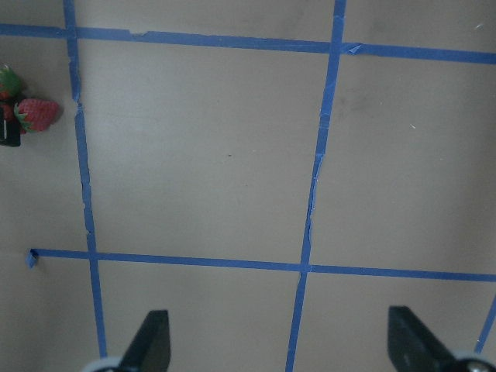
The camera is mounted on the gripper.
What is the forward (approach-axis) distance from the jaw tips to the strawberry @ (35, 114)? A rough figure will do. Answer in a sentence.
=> Only counting the approach direction, the strawberry @ (35, 114) is forward of the fingertip plane by 19 cm.
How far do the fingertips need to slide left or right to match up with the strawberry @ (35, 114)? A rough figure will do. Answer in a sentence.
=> The horizontal offset in the image from the tool tip to the strawberry @ (35, 114) is 21 cm to the left.
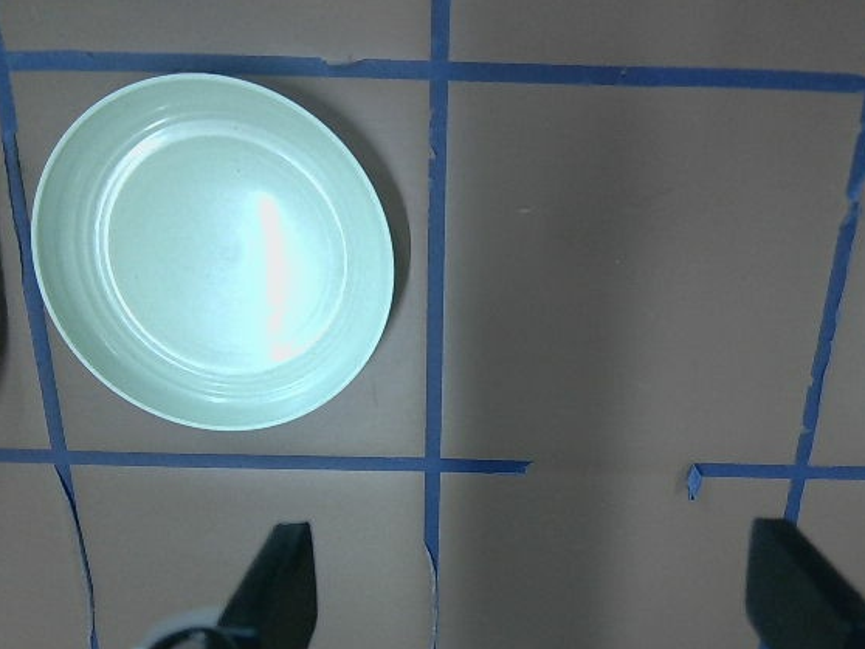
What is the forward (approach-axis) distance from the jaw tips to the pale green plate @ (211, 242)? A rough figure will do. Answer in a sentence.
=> Only counting the approach direction, the pale green plate is forward of the fingertip plane by 27 cm.
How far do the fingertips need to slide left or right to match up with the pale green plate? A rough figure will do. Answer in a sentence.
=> The horizontal offset in the image from the tool tip to the pale green plate is 17 cm to the left.
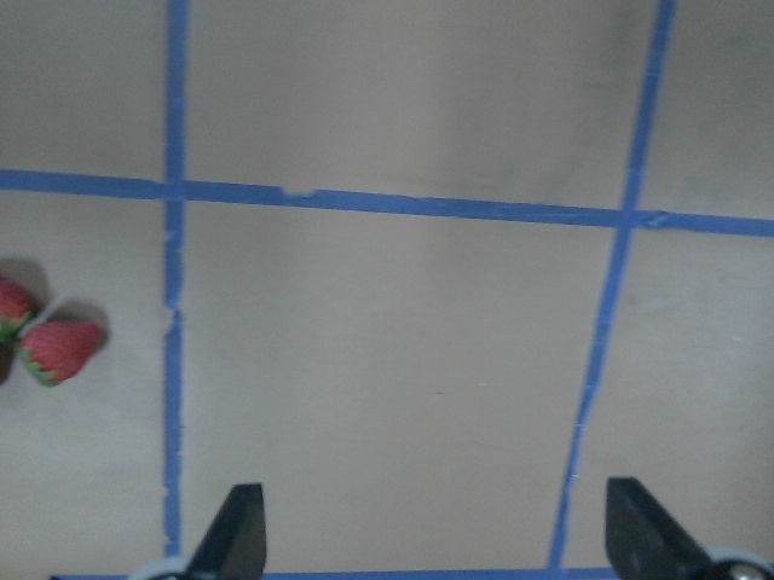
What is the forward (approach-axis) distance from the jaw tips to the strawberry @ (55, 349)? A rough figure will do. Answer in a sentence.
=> Only counting the approach direction, the strawberry @ (55, 349) is forward of the fingertip plane by 11 cm.
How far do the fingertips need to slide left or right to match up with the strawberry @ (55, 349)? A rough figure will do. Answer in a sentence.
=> The horizontal offset in the image from the tool tip to the strawberry @ (55, 349) is 18 cm to the left.
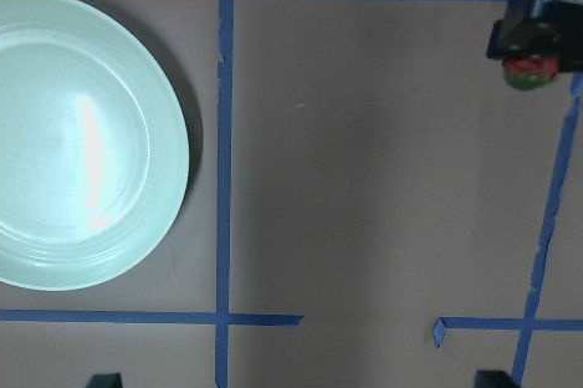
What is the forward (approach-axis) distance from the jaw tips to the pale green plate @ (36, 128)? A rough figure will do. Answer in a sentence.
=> Only counting the approach direction, the pale green plate is forward of the fingertip plane by 25 cm.
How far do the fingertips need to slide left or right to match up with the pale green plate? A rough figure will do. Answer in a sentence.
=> The horizontal offset in the image from the tool tip to the pale green plate is 17 cm to the left.
